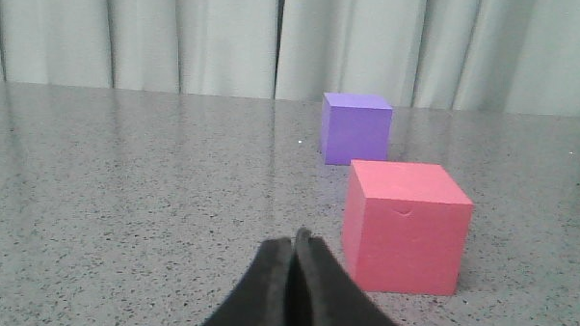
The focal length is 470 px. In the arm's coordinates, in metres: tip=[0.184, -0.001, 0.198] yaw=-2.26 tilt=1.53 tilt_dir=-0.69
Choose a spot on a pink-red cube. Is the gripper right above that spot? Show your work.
Pink-red cube: at (408, 212)
Where the gripper would land: below the picture
Offset right in the picture ≈ 0.071 m
Offset up in the picture ≈ 0.137 m
Picture right, in the arm's axes = (cos(yaw), sin(yaw)) = (cos(-2.26), sin(-2.26)) = (-0.636, -0.772)
Picture up, in the arm's axes = (-sin(yaw), cos(yaw)) = (0.772, -0.636)
Move = offset right × picture right + offset up × picture up = 0.071 × (-0.636, -0.772) + 0.137 × (0.772, -0.636) = (0.061, -0.142) m
Goal = tip + move = (0.184, -0.001) + (0.061, -0.142) = (0.245, -0.143) m
Length of the move = √(0.061² + (-0.142)²) = 0.155 m
Lined up (within 0.02 m)? 0.155 ≥ 0.02, so no
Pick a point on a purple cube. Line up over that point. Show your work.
Purple cube: at (355, 121)
Where the gripper would land: below the picture
Offset right in the picture ≈ 0.072 m
Offset up in the picture ≈ 0.344 m
Picture right, in the arm's axes = (cos(yaw), sin(yaw)) = (cos(-2.26), sin(-2.26)) = (-0.636, -0.772)
Picture up, in the arm's axes = (-sin(yaw), cos(yaw)) = (0.772, -0.636)
Move = offset right × picture right + offset up × picture up = 0.072 × (-0.636, -0.772) + 0.344 × (0.772, -0.636) = (0.220, -0.274) m
Goal = tip + move = (0.184, -0.001) + (0.220, -0.274) = (0.404, -0.275) m
Length of the move = √(0.220² + (-0.274)²) = 0.351 m
Lined up before moving (within 0.02 m)? 0.351 ≥ 0.02, so no
